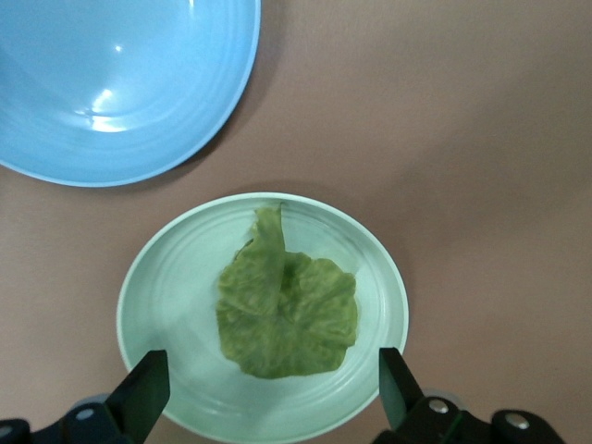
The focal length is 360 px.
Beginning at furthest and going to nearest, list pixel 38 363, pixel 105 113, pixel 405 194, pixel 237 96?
1. pixel 38 363
2. pixel 405 194
3. pixel 105 113
4. pixel 237 96

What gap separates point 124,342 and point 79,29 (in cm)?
19.6

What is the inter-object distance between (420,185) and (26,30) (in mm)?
260

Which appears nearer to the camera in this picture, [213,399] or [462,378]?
[213,399]

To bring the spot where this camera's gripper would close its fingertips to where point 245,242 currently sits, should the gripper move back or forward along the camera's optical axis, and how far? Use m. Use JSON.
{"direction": "forward", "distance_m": 0.085}

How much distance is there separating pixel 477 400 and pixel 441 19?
29.8 cm

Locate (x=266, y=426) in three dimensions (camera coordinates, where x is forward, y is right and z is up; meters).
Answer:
(0.281, -0.025, -0.161)

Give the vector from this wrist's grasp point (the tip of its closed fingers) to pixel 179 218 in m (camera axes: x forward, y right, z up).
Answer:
(0.052, -0.061, 0.063)

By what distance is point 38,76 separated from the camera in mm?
211

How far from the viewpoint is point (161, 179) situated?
23.7 cm

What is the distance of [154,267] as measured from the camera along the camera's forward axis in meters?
0.240

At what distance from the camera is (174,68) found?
8.41 inches

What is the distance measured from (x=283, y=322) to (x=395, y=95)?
0.173 m

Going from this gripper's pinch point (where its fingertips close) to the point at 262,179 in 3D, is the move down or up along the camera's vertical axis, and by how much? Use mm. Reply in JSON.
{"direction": "up", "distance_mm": 89}

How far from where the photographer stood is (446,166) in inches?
9.67

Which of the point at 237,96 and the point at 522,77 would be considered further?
the point at 522,77

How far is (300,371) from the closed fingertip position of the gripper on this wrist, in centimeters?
12.6

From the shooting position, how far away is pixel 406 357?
11.38 inches

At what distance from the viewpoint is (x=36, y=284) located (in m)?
0.255

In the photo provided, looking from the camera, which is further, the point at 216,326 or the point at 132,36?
the point at 216,326

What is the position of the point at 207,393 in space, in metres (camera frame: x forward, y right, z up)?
(0.277, -0.070, -0.133)

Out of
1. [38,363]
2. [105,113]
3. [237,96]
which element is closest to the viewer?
[237,96]

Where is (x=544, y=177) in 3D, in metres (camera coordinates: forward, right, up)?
(0.251, 0.175, 0.033)

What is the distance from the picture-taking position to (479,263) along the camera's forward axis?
268 millimetres

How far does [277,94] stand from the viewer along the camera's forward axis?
22.6 cm

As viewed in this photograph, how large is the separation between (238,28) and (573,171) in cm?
24.5

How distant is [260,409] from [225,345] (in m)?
0.064
